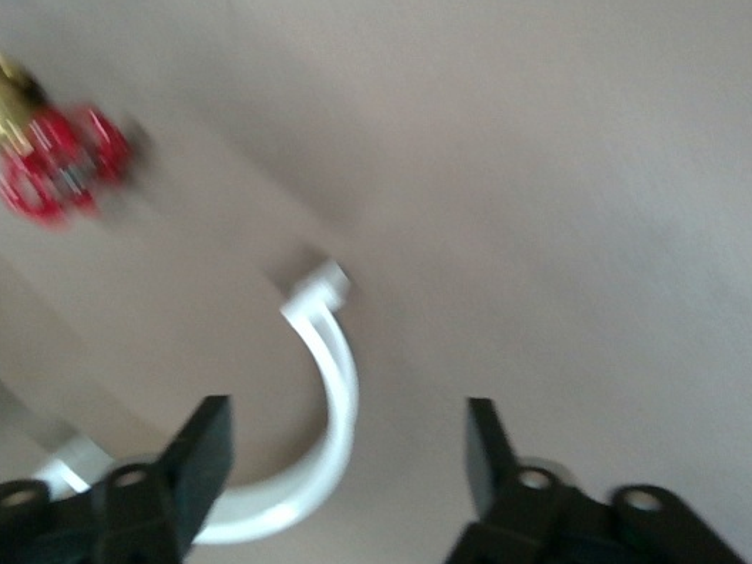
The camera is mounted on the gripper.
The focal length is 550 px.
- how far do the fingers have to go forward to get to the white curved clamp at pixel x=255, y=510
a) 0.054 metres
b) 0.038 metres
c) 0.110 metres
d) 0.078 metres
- c
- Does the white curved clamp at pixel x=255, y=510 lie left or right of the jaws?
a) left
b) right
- a
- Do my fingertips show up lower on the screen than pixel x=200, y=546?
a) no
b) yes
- a
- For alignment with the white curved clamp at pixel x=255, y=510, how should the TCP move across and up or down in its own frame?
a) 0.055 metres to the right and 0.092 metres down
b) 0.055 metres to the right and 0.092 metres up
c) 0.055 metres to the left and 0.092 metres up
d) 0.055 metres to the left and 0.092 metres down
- d
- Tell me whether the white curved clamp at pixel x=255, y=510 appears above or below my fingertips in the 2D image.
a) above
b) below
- b
